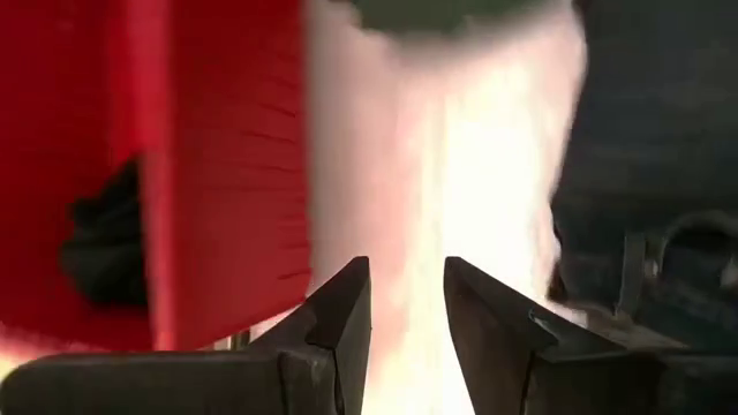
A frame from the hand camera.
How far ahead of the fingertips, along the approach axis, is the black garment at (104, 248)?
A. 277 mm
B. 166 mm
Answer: A. 277 mm
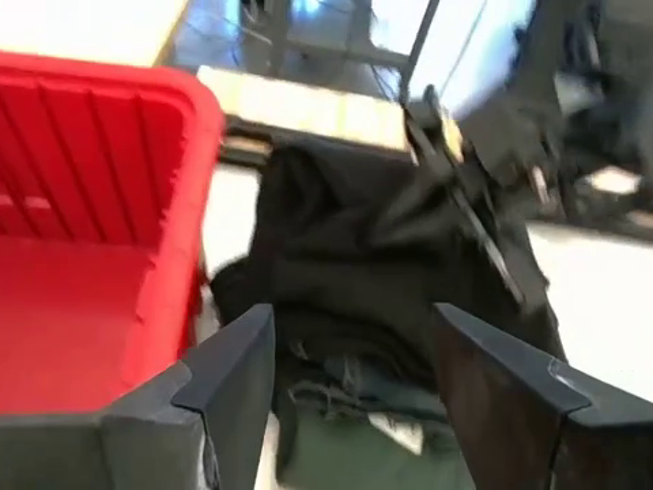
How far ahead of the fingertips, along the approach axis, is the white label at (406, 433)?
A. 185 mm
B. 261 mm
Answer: A. 185 mm
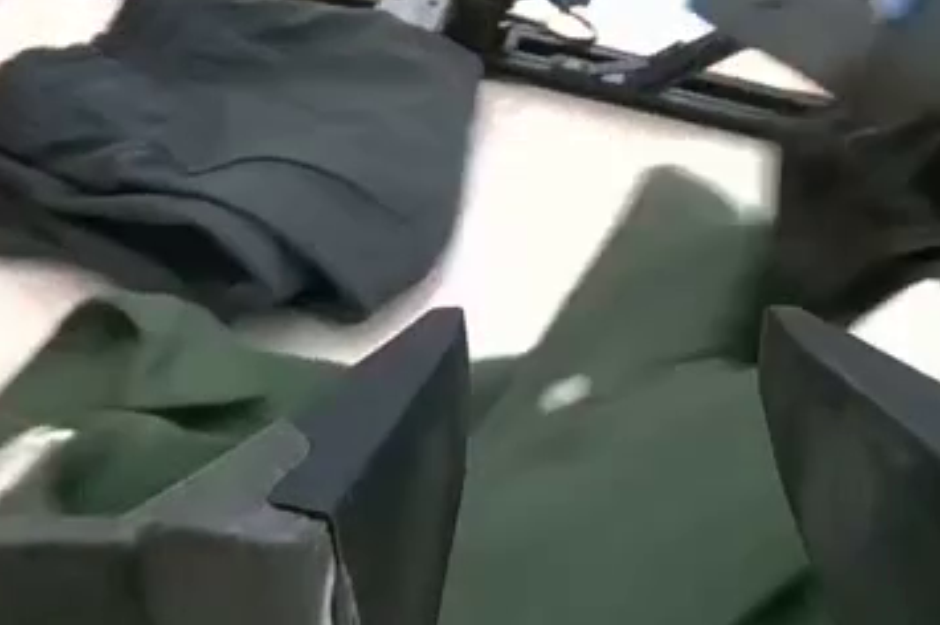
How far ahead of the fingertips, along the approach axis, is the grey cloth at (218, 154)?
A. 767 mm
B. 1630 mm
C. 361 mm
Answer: C. 361 mm
